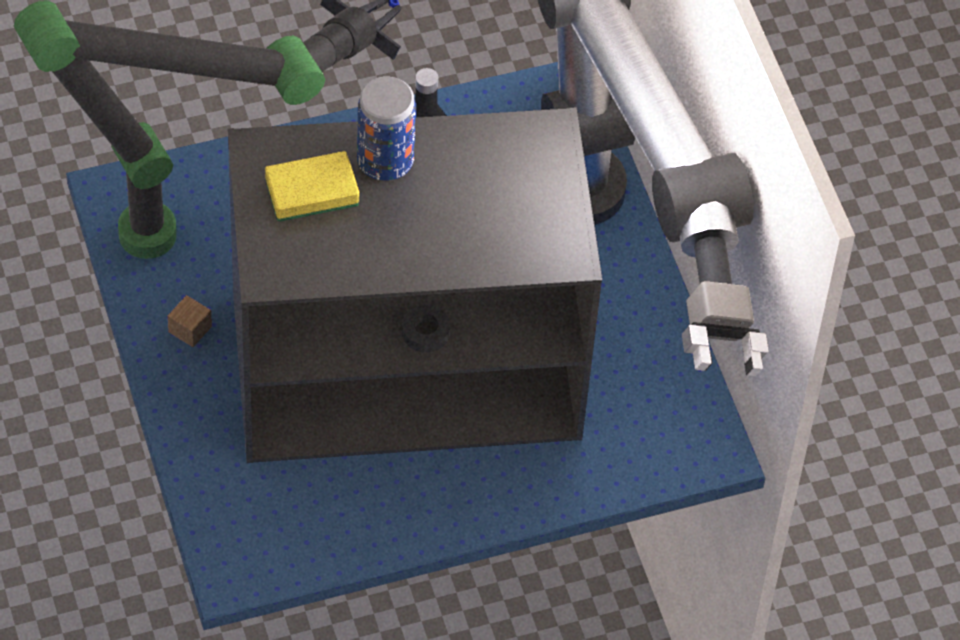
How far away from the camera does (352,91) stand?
609.2cm

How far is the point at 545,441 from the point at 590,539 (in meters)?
0.96

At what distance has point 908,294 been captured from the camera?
5900mm

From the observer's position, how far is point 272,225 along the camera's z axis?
4.38 m

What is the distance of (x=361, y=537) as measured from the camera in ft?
15.03

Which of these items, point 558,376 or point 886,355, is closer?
point 558,376

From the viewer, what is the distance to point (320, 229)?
438.3 centimetres

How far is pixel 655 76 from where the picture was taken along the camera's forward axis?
4529 mm

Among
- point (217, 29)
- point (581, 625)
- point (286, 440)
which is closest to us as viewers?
point (286, 440)

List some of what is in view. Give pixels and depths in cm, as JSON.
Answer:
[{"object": "sponge", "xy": [312, 186], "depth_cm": 438.4}]

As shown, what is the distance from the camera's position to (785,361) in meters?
4.53

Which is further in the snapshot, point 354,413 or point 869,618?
point 869,618

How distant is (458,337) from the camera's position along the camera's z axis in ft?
14.85

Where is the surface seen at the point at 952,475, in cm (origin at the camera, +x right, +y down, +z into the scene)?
(77.5, 25.5, 570.5)

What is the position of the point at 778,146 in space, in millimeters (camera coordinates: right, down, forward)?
(372, -216, 4342)

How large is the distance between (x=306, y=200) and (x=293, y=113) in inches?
67.11

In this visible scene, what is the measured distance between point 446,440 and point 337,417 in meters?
0.15

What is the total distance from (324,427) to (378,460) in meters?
0.09
